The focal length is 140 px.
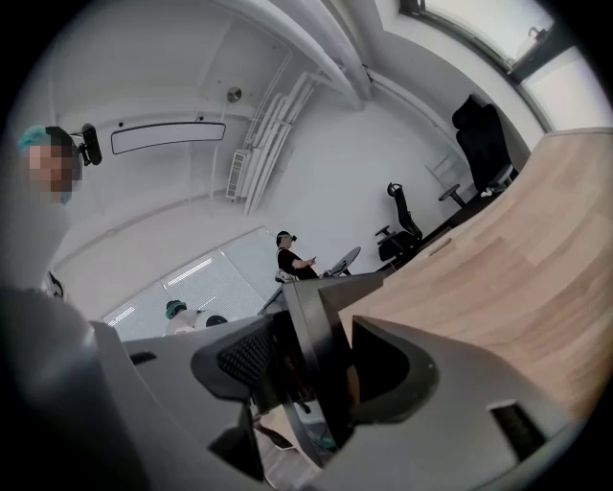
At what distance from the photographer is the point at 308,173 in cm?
233.3

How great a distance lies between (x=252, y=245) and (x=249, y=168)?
1385 millimetres

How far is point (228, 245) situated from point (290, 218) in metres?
1.307

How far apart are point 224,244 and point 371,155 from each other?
2.748 meters

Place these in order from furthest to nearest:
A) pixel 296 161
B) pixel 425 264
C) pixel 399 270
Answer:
pixel 296 161 > pixel 399 270 > pixel 425 264

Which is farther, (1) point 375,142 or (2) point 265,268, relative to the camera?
(2) point 265,268

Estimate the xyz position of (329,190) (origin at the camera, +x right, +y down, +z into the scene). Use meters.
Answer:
(0.324, -0.917, 2.268)

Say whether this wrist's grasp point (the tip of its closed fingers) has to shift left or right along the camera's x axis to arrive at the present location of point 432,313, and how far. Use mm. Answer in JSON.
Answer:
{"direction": "right", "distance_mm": 322}

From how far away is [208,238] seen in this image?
228.6 centimetres

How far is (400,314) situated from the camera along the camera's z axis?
0.388 meters

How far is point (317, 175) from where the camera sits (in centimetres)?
227.2

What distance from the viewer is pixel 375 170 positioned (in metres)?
1.787

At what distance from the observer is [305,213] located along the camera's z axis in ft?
8.740

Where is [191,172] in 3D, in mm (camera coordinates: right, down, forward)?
(-1971, -1243, 1871)

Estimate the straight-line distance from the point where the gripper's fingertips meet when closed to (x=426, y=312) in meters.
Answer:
0.396

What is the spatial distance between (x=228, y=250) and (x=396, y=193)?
8.890 feet

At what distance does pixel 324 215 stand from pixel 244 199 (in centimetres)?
196.6

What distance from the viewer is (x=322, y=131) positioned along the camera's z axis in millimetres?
1924

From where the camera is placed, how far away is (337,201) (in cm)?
226.6

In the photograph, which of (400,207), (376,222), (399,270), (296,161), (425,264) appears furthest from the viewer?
(296,161)

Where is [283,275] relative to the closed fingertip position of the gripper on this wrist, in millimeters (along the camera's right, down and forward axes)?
(-300, 303, 1628)

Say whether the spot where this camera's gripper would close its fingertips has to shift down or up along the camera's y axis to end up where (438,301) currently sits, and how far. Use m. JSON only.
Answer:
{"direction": "down", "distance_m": 0.092}

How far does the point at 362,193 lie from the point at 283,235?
132.1cm

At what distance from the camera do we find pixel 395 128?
1407 mm

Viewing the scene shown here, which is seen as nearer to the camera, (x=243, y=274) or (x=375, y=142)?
(x=375, y=142)

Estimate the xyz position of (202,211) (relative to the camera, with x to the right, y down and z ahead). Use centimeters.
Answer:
(-209.8, -69.1, 244.5)

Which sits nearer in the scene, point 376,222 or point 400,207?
point 400,207
